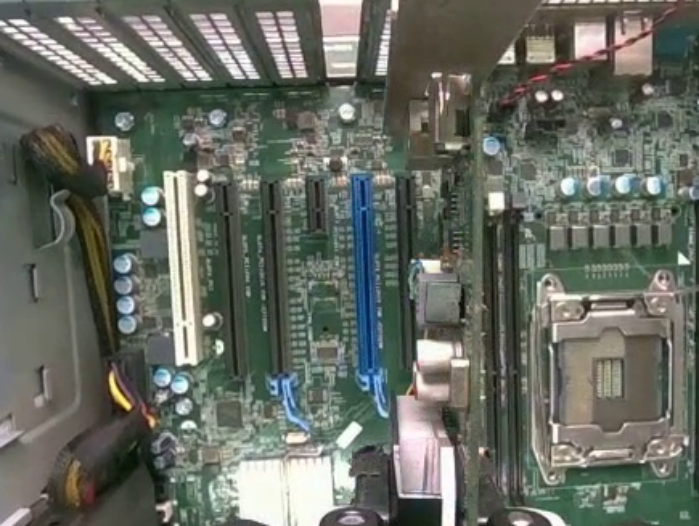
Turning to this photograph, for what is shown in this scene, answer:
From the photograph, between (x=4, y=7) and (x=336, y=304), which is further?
(x=336, y=304)

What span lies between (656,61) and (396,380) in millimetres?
191

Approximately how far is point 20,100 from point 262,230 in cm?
10.6

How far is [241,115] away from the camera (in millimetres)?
290

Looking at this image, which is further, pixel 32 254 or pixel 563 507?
pixel 563 507

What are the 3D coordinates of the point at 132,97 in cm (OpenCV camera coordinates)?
(-9.6, -7.4, 29.0)

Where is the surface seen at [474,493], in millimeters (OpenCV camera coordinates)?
(23, 43, 114)

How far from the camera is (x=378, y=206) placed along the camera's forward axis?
0.953 ft

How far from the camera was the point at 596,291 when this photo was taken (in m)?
0.293

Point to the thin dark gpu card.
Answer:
(428, 296)

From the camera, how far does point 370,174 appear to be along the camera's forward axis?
288 millimetres

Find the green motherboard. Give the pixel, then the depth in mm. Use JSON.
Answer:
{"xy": [290, 296], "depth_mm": 293}

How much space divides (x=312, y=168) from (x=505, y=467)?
168mm

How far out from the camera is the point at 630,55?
0.261m

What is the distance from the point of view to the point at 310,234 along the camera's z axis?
0.957ft

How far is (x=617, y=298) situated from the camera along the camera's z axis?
0.288 meters

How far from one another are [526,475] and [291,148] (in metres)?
0.190

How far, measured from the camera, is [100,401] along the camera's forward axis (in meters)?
0.284
